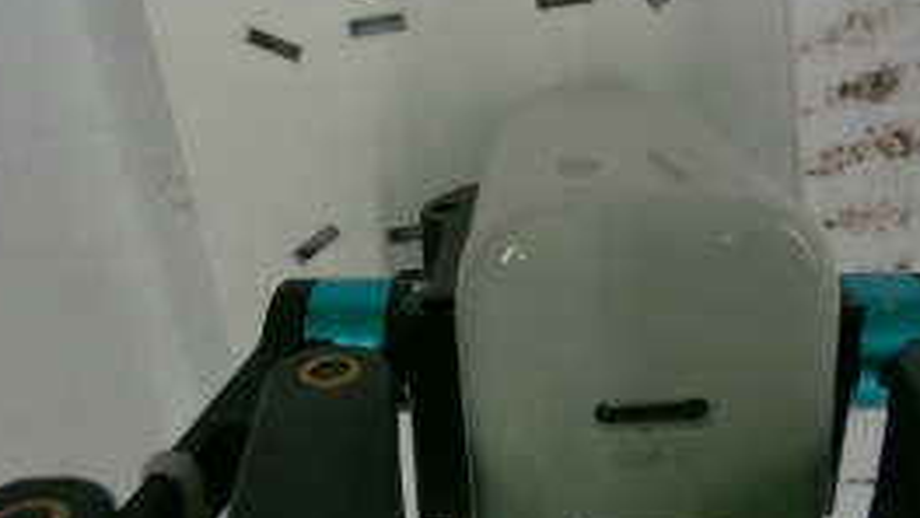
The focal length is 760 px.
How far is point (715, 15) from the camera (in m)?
0.101
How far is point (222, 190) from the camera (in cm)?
10.8
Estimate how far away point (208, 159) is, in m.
0.107
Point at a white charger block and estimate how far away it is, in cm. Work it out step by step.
Location: (638, 323)
Endpoints: (460, 357), (837, 357)
Size in pixels = 837 - 460 = 377 px
Actual size ≈ 3.2 cm
Depth = focal length · actual size / size in pixels = 760 · 3.2 / 377 = 6.5 cm
